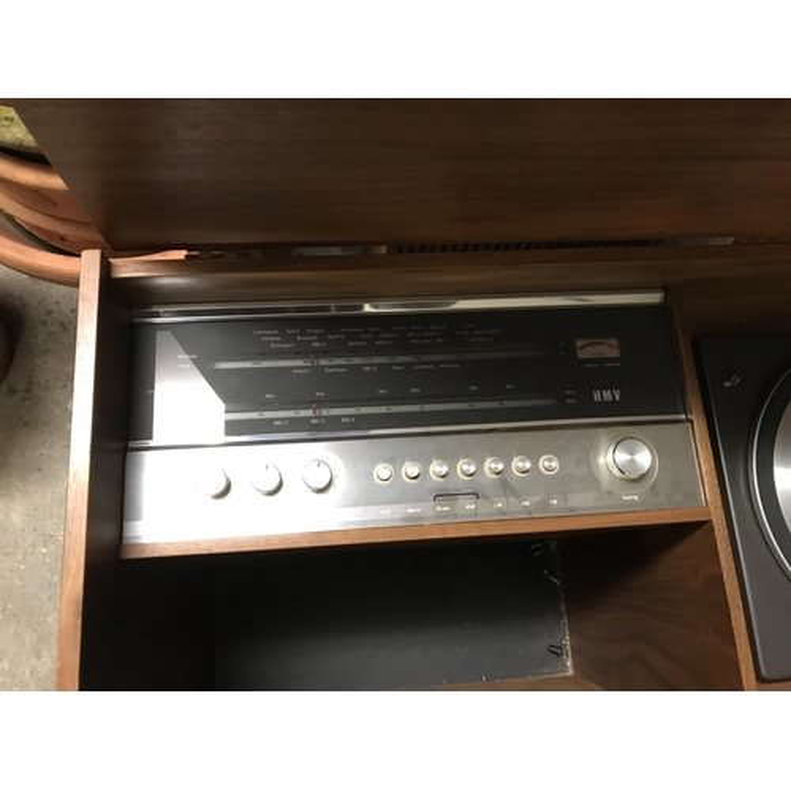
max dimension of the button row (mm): 149
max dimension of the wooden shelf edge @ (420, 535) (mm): 464
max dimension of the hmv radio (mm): 446
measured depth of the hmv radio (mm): 736
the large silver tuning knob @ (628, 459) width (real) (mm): 39
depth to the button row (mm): 726
